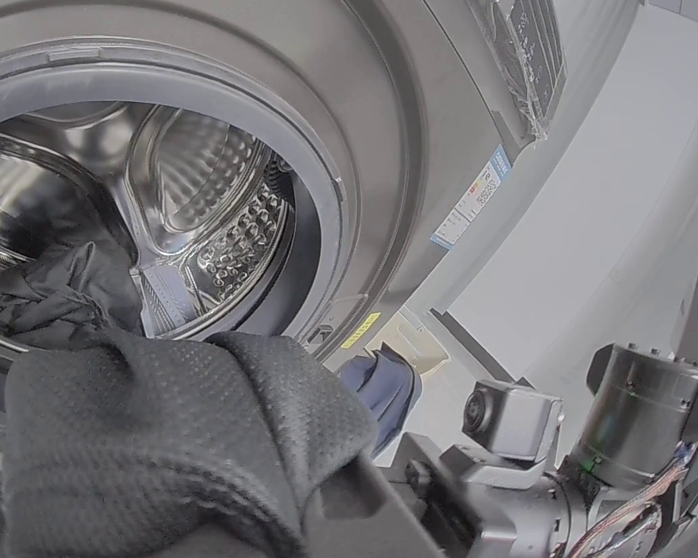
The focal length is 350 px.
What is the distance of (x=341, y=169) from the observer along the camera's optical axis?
215 mm

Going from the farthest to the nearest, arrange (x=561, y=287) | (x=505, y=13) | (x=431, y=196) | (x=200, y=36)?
(x=561, y=287) → (x=431, y=196) → (x=505, y=13) → (x=200, y=36)

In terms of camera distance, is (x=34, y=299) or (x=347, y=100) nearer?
(x=347, y=100)

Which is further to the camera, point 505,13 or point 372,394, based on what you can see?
point 372,394

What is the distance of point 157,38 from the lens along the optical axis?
0.333 feet

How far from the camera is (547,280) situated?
2.262 meters

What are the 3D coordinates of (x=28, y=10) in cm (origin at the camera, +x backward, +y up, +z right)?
(-6.5, 8.9, -10.9)

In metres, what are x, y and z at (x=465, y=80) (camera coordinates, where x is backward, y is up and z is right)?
(-0.213, 0.130, 0.085)

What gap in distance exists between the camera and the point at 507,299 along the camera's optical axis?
94.34 inches

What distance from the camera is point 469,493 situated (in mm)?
137

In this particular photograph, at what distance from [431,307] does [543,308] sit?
0.786 metres

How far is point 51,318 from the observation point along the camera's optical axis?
318 millimetres

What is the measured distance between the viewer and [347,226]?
0.249 metres

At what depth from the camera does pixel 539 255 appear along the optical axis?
2283 millimetres

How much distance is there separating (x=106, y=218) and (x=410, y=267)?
16.37 inches

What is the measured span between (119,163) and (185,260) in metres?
0.201

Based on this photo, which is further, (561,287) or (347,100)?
(561,287)

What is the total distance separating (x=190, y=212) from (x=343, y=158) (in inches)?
14.62

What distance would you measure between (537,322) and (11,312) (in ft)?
8.535

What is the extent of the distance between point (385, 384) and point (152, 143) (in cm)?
56.0

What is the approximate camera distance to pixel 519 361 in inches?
93.17

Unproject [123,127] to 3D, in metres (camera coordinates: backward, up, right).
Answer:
(-0.335, 0.175, -0.267)

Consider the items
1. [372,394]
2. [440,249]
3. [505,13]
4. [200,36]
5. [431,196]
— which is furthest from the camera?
[372,394]
